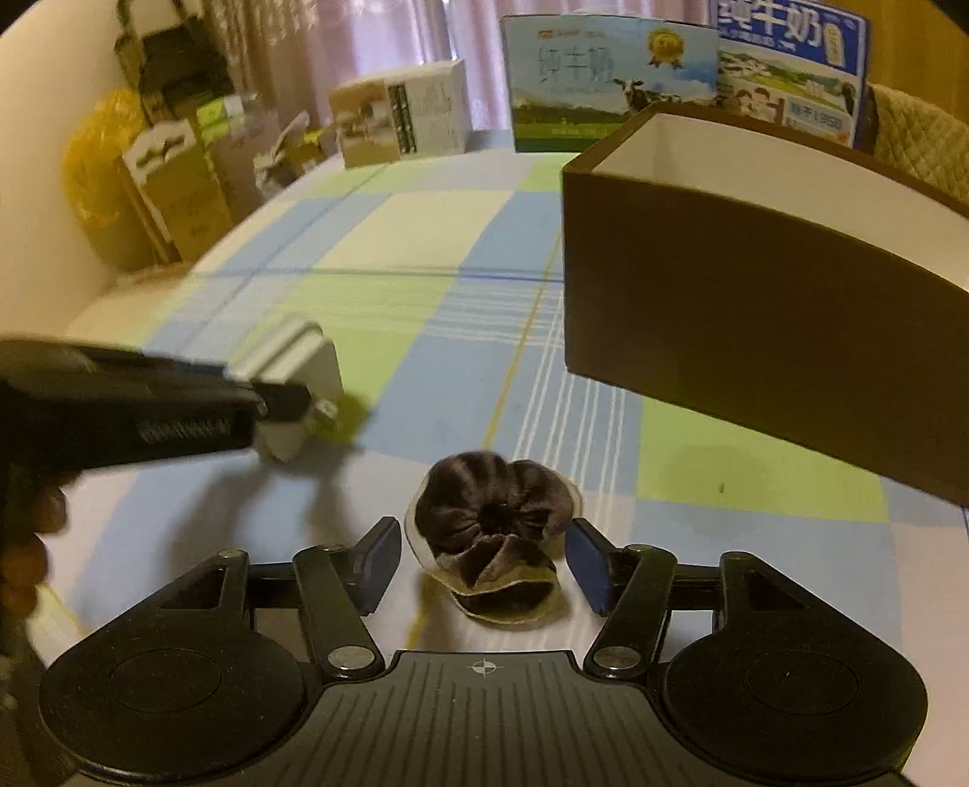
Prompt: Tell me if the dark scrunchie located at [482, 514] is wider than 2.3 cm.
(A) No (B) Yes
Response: (B) Yes

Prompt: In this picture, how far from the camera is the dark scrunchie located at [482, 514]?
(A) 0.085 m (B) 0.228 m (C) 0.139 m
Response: (C) 0.139 m

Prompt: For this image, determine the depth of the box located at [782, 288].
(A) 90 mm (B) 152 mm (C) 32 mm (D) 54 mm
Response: (B) 152 mm

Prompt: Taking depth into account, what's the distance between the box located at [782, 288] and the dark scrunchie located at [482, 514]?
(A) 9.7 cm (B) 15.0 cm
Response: (B) 15.0 cm

